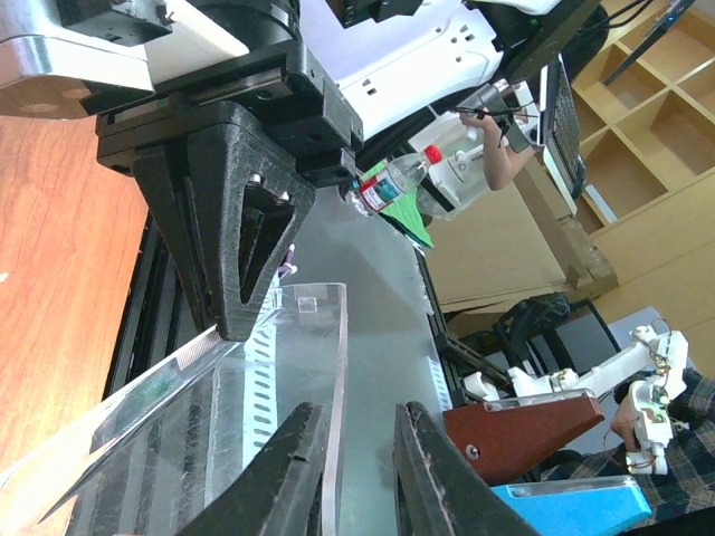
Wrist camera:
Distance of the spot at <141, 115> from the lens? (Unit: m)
0.171 metres

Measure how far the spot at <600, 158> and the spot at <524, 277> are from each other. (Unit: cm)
181.5 centimetres

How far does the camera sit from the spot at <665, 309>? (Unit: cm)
325.8 centimetres

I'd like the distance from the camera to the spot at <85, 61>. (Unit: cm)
11.4 centimetres

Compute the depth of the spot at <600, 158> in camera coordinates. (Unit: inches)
165.1 inches

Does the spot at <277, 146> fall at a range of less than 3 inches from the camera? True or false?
False

